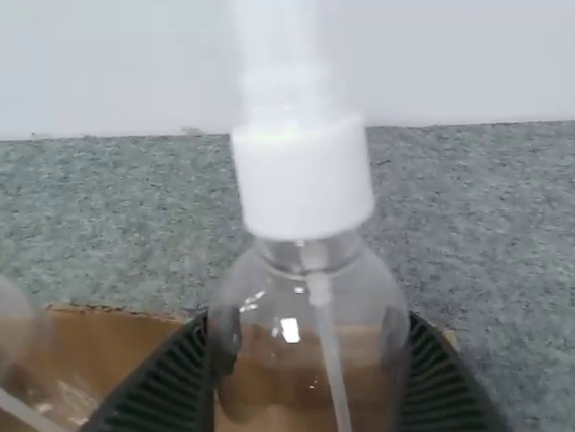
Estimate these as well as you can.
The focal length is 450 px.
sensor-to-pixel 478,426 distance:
7.9 cm
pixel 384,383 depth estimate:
10.1 cm
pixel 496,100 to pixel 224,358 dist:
30.7 cm
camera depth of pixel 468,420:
8.1 cm
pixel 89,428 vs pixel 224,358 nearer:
pixel 89,428
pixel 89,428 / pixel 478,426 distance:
6.8 cm
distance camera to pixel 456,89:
33.0 cm
